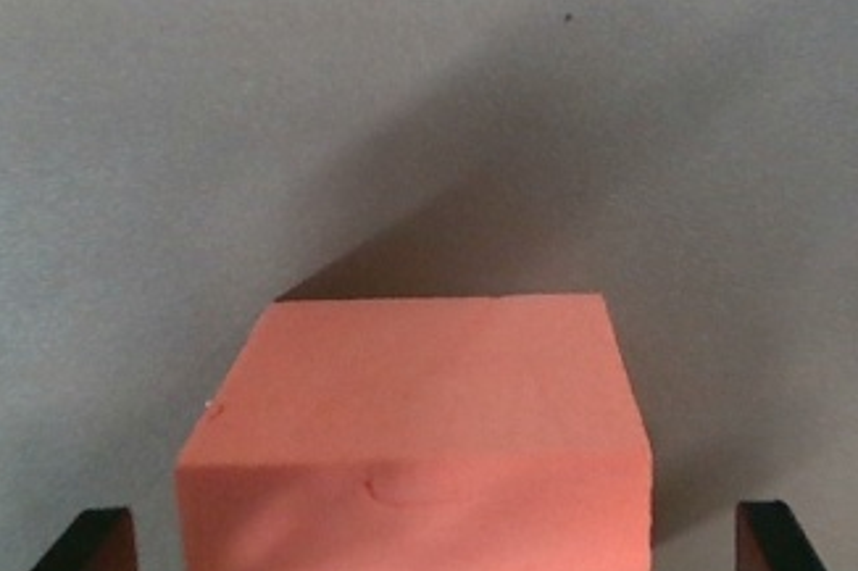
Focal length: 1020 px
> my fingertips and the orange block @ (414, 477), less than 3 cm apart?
No.
